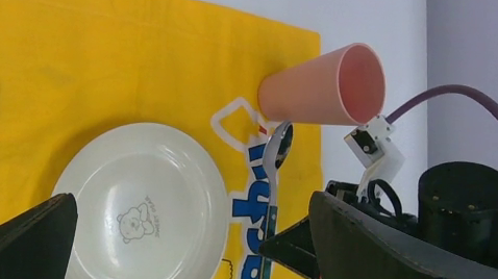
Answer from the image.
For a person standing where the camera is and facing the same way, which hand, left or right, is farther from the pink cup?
Left.

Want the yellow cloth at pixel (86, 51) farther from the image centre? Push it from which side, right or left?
Right.

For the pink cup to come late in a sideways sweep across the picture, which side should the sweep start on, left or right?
Left.

